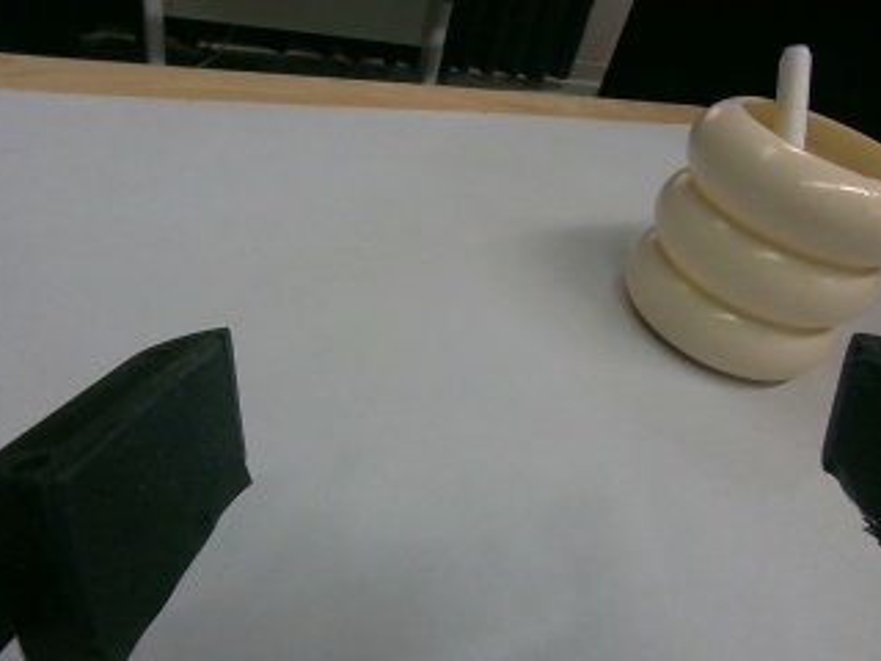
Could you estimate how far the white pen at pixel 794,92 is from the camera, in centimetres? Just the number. 26.1
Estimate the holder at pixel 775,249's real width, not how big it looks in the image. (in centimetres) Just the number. 13.2
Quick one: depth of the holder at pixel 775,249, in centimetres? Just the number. 23.4
